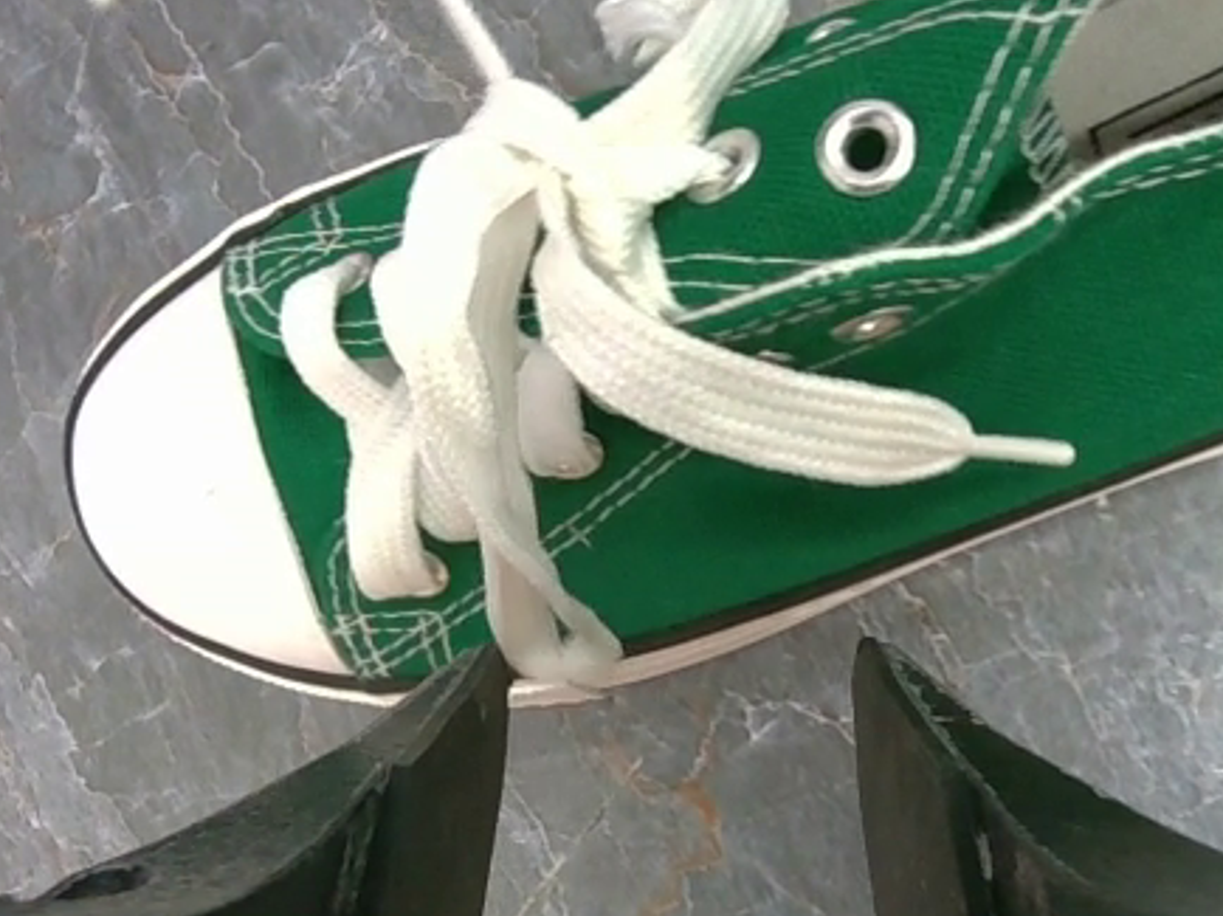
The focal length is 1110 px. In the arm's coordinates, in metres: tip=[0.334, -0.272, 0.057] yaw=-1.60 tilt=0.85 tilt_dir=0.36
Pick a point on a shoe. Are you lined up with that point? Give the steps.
Shoe: at (615, 381)
Going straight down, the gripper lands at: (733, 643)
Offset right in the image ≈ 0.007 m, after correcting for the viewing angle (in raw pixels, the point is left of the landing spot)
Offset up in the image ≈ 0.038 m
Image right, in the arm's axes = (cos(yaw), sin(yaw)) = (cos(-1.60), sin(-1.60)) = (-0.029, -1.000)
Image up, in the arm's axes = (-sin(yaw), cos(yaw)) = (1.000, -0.029)
Move = offset right · image right + offset up · image up = 0.007 · (-0.029, -1.000) + 0.038 · (1.000, -0.029) = (0.038, -0.008) m
New position = tip + move = (0.334, -0.272) + (0.038, -0.008) = (0.372, -0.280) m
Length of the move = √(0.038² + (-0.008)²) = 0.039 m
Lined up (within 0.02 m)? 0.039 ≥ 0.02, so no
